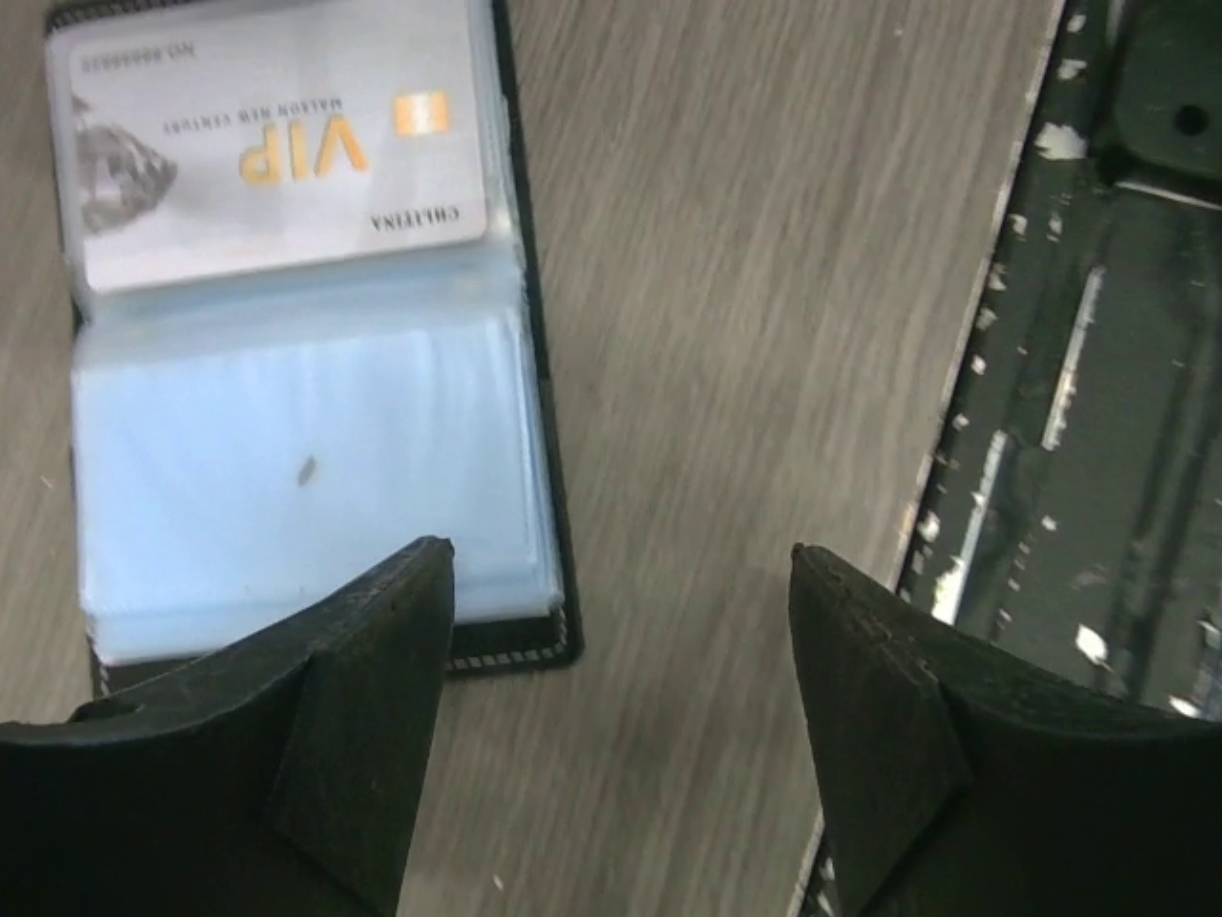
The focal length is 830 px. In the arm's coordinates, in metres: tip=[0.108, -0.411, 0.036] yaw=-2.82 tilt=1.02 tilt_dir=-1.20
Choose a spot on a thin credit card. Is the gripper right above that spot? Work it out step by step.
Thin credit card: at (272, 132)
Where the gripper would land: (629, 565)
Error right in the picture ≈ -0.072 m
Error up in the picture ≈ 0.088 m
Picture right, in the arm's axes = (cos(yaw), sin(yaw)) = (cos(-2.82), sin(-2.82)) = (-0.949, -0.316)
Picture up, in the arm's axes = (-sin(yaw), cos(yaw)) = (0.316, -0.949)
Move = error right × picture right + error up × picture up = -0.072 × (-0.949, -0.316) + 0.088 × (0.316, -0.949) = (0.096, -0.061) m
Target = tip + move = (0.108, -0.411) + (0.096, -0.061) = (0.204, -0.472) m
Length of the move = √(0.096² + (-0.061)²) = 0.114 m
Lined up (within 0.02 m)? 0.114 ≥ 0.02, so no
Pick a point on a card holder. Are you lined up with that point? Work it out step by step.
Card holder: at (316, 411)
Where the gripper would land: (629, 565)
Error right in the picture ≈ -0.062 m
Error up in the picture ≈ 0.030 m
Picture right, in the arm's axes = (cos(yaw), sin(yaw)) = (cos(-2.82), sin(-2.82)) = (-0.949, -0.316)
Picture up, in the arm's axes = (-sin(yaw), cos(yaw)) = (0.316, -0.949)
Move = error right × picture right + error up × picture up = -0.062 × (-0.949, -0.316) + 0.030 × (0.316, -0.949) = (0.068, -0.009) m
Target = tip + move = (0.108, -0.411) + (0.068, -0.009) = (0.176, -0.420) m
Length of the move = √(0.068² + (-0.009)²) = 0.069 m
Lined up (within 0.02 m)? 0.069 ≥ 0.02, so no
